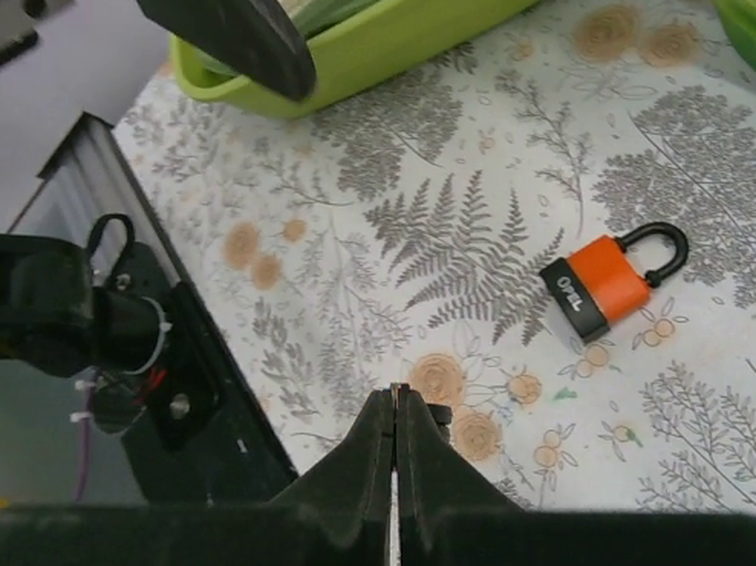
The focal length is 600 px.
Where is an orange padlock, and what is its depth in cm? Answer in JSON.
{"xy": [597, 288], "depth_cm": 30.8}
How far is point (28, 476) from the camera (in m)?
0.570
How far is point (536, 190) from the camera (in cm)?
36.3
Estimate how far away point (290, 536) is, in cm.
3.4
